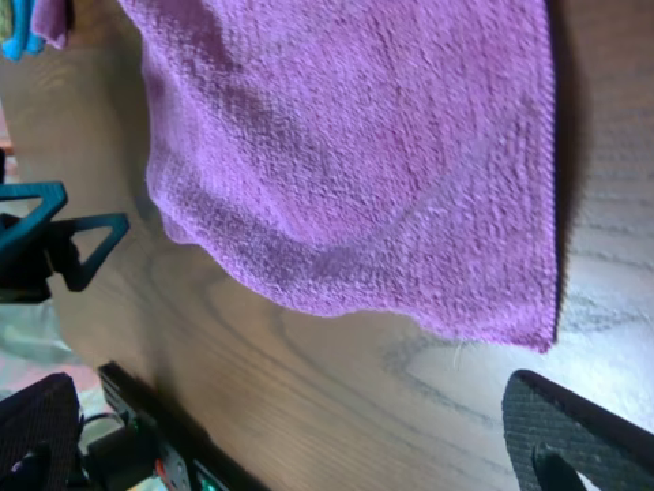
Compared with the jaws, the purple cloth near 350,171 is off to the right.
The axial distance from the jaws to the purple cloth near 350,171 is 129 mm.
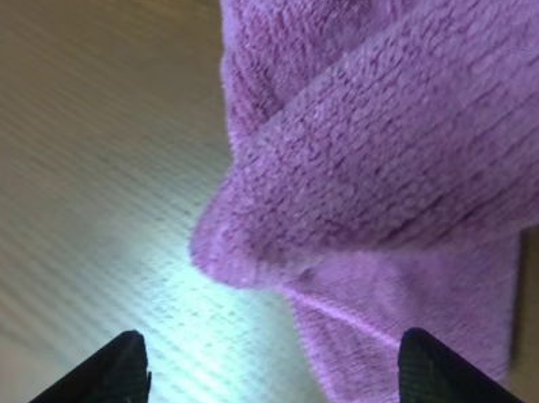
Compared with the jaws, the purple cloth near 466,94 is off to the right.
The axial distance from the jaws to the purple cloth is 43 mm.
